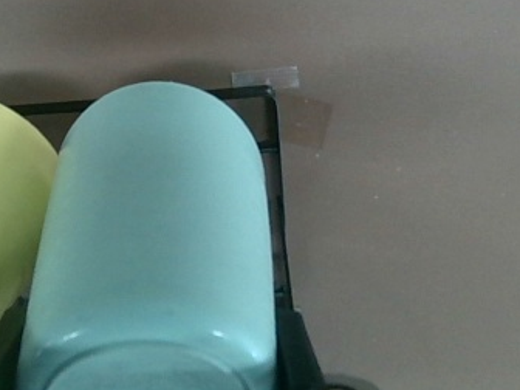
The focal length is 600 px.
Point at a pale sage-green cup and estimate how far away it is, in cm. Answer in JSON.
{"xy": [149, 282], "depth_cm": 12.4}
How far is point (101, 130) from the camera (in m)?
0.164
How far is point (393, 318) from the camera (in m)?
0.314
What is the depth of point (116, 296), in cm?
12.2
